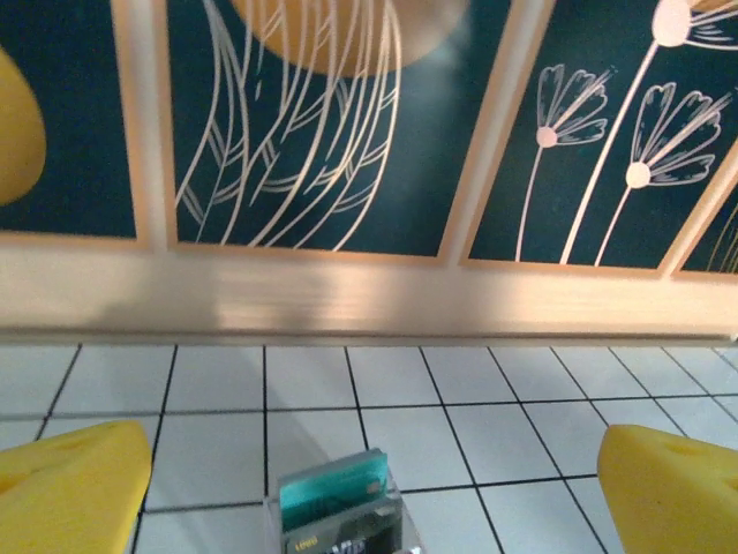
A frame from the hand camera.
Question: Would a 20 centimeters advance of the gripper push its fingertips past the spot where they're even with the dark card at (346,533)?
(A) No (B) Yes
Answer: B

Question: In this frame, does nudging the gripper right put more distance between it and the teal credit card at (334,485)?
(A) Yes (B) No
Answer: A

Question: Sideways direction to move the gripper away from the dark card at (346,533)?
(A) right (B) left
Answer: A

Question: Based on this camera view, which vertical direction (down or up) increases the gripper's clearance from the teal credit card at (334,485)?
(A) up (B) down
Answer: A

